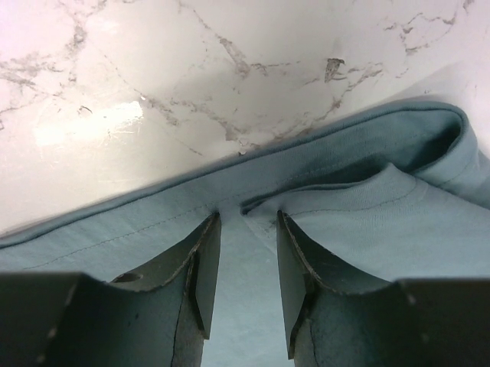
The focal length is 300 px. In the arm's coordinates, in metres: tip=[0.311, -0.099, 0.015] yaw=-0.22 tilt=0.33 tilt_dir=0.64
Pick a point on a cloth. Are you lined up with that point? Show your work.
Cloth: at (387, 185)
Where the gripper would land: (245, 219)
Offset right in the image ≈ 0.059 m
Offset up in the image ≈ 0.026 m
Image right, in the arm's axes = (cos(yaw), sin(yaw)) = (cos(-0.22), sin(-0.22)) = (0.976, -0.218)
Image up, in the arm's axes = (-sin(yaw), cos(yaw)) = (0.218, 0.976)
Move = offset right · image right + offset up · image up = 0.059 · (0.976, -0.218) + 0.026 · (0.218, 0.976) = (0.063, 0.013) m
Target = tip + move = (0.311, -0.099) + (0.063, 0.013) = (0.374, -0.086) m
Distance to move = √(0.063² + 0.013²) = 0.064 m
Lined up (within 0.02 m)? 0.064 ≥ 0.02, so no
